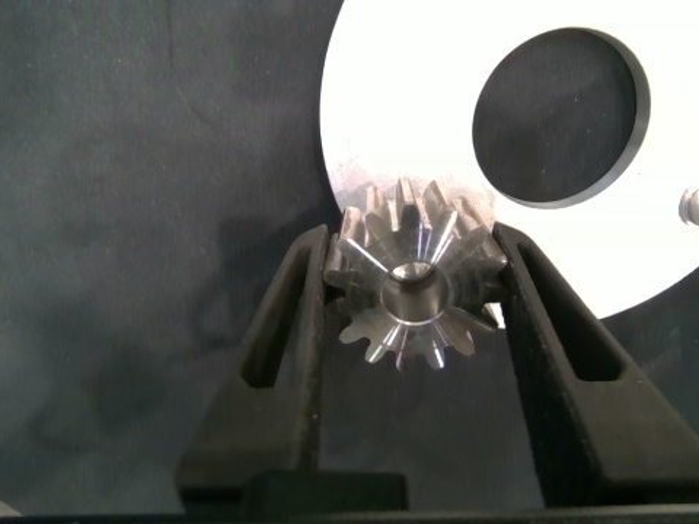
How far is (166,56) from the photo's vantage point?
13.7 cm

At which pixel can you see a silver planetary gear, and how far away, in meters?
[405,334], 0.108 meters

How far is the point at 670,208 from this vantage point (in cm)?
14.0

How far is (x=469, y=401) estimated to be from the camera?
0.18m

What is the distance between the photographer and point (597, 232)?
5.66 inches

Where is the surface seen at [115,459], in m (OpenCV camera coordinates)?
(-0.099, 0.084, 0.204)

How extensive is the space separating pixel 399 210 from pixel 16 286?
14.6 cm

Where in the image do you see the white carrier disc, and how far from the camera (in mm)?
(392, 88), 130 mm

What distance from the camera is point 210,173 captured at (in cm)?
15.0

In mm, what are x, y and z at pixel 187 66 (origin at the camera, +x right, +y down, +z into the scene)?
(-47, -56, 138)

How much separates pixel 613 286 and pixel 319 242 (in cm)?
10.1

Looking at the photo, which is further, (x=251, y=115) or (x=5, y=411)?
(x=5, y=411)

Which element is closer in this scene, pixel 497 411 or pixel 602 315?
pixel 602 315

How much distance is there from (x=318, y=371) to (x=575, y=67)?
11.3 centimetres

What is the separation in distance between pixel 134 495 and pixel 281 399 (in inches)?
7.15

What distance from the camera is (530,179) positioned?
14.4cm

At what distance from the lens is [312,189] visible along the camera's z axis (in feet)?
0.49

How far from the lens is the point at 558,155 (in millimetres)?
141

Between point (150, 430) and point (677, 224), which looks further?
point (150, 430)
